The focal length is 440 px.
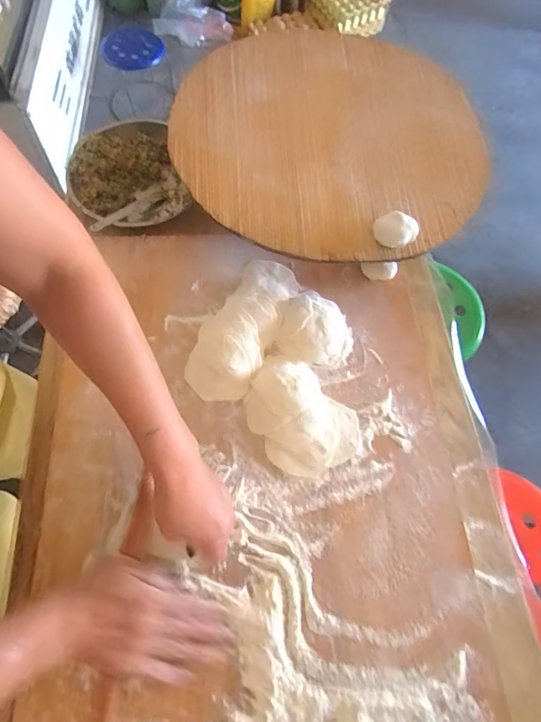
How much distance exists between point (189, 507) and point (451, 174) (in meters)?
0.54

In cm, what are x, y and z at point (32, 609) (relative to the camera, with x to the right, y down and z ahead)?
(-22.8, 23.0, 44.6)

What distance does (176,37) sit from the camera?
1789 mm

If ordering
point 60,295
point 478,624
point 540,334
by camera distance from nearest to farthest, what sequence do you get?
point 60,295
point 478,624
point 540,334

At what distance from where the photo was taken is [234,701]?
0.50 m

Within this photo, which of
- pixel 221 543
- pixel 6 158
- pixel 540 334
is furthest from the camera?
pixel 540 334

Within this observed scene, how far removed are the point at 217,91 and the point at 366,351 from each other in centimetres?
44.7

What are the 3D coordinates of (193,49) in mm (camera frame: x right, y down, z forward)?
(-350, -1411, 1805)

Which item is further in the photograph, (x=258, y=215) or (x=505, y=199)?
(x=505, y=199)

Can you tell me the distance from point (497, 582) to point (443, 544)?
2.95 inches

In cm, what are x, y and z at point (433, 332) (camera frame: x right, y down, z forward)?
(23.4, -4.9, 66.1)

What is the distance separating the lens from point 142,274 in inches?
25.32

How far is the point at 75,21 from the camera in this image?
1.44 meters

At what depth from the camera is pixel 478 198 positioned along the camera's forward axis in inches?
23.54

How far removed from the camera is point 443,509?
58.5cm

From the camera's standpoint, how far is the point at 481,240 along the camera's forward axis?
62.12 inches

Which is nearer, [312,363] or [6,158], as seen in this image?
[6,158]

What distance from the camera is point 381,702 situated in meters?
0.52

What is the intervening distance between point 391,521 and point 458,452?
13.3cm

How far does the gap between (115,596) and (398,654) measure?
0.997 feet

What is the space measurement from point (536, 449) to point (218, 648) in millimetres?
1148

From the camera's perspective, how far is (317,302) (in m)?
0.64
